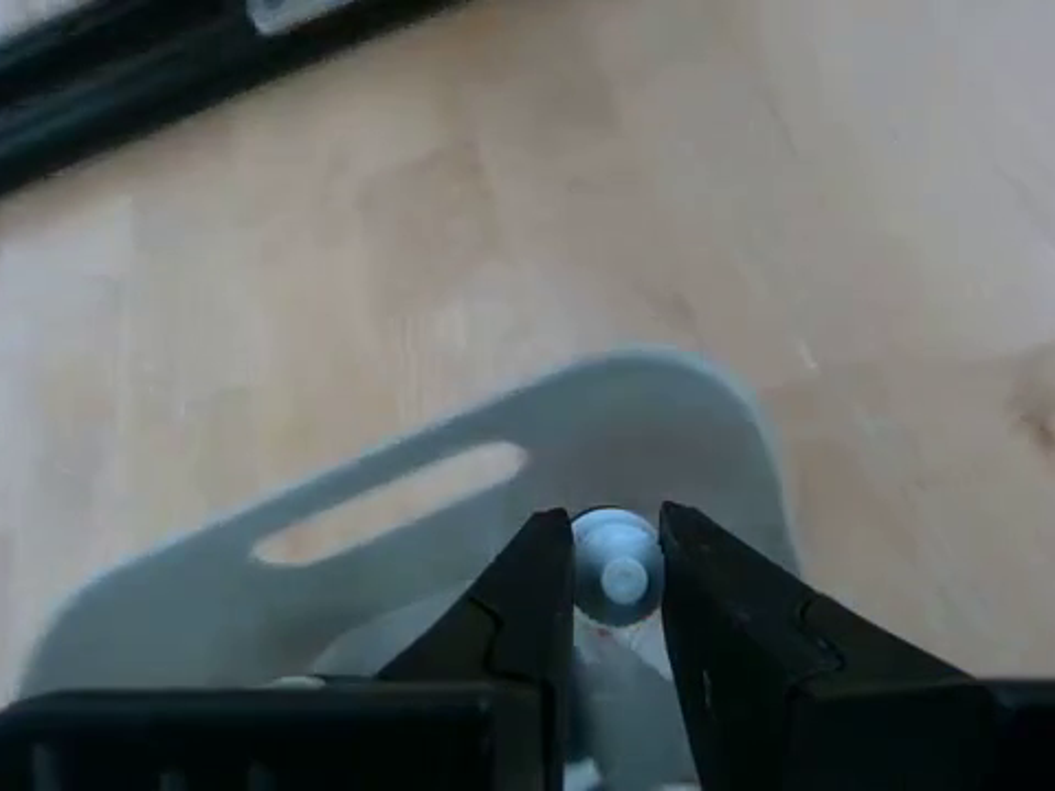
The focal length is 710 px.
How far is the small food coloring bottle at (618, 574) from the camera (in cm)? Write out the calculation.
True span ≈ 1.5 cm
Endpoints: (616, 510), (620, 626)
Span in the image = √((620 − 616)² + (626 − 510)²) = 116 px
Depth = focal length × true span ÷ span in the image = 710 × 1.5 ÷ 116 = 9.2 cm
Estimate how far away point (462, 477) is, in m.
0.192
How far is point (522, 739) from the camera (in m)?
0.049
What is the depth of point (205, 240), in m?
0.265
